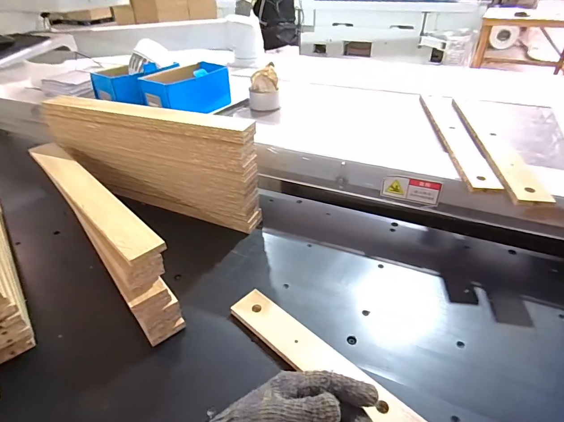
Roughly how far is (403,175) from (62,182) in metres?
0.62

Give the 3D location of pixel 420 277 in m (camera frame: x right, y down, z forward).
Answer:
(0.233, 0.111, 0.587)

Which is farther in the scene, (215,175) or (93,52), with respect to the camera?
(93,52)

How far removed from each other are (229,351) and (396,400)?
0.22 metres

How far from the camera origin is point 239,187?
625mm

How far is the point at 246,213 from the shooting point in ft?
2.18

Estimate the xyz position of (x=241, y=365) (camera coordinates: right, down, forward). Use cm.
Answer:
(-5.4, 20.4, 46.4)

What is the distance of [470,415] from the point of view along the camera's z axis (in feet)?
1.33

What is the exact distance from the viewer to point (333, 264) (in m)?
0.61

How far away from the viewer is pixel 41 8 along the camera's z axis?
1.07m

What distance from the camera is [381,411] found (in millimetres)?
402

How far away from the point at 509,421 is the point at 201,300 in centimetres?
41.7

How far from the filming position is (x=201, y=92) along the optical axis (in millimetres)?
870

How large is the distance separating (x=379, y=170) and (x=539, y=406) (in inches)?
15.88

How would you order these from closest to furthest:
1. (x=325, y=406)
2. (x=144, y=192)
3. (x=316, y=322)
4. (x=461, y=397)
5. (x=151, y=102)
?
1. (x=325, y=406)
2. (x=461, y=397)
3. (x=316, y=322)
4. (x=144, y=192)
5. (x=151, y=102)

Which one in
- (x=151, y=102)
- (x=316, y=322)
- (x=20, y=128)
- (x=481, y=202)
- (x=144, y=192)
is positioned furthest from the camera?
(x=20, y=128)

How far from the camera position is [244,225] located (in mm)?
674

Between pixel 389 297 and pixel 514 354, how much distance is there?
0.17 meters

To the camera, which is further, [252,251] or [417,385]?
[252,251]

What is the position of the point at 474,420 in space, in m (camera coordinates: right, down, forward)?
(0.220, 0.240, 0.400)

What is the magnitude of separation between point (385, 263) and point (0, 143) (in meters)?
1.45

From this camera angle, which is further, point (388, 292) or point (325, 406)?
point (388, 292)

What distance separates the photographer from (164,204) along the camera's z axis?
0.76 meters
